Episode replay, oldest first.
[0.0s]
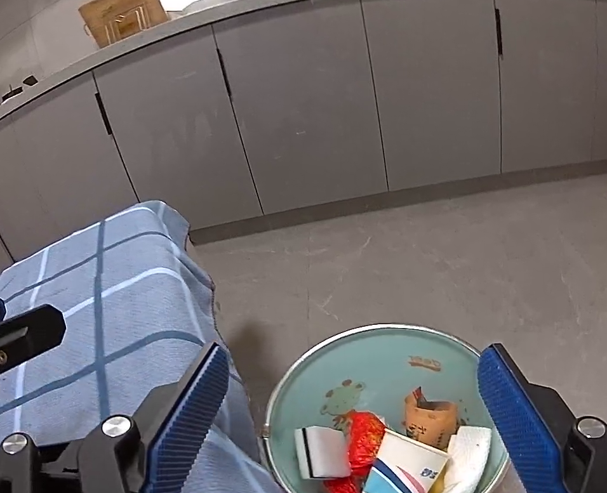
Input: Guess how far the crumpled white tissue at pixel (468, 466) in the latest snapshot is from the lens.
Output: 29.8 cm
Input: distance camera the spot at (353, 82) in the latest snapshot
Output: 106.6 cm
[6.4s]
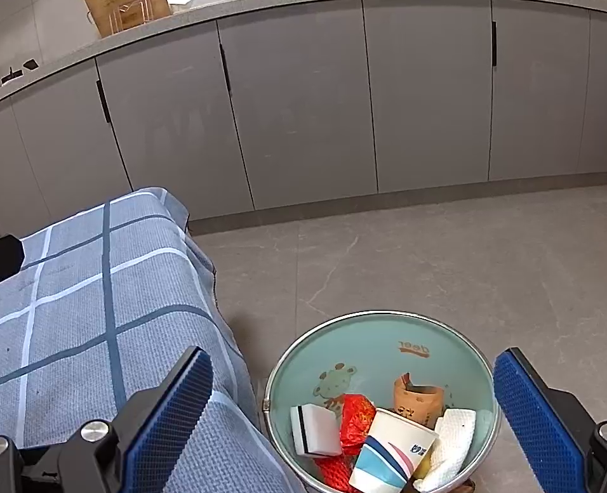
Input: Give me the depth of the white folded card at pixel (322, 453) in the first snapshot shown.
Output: 35.2 cm
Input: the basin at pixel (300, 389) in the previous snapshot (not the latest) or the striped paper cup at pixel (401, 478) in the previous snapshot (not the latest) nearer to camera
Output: the striped paper cup
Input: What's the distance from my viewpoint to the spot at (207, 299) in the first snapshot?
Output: 45.6 cm
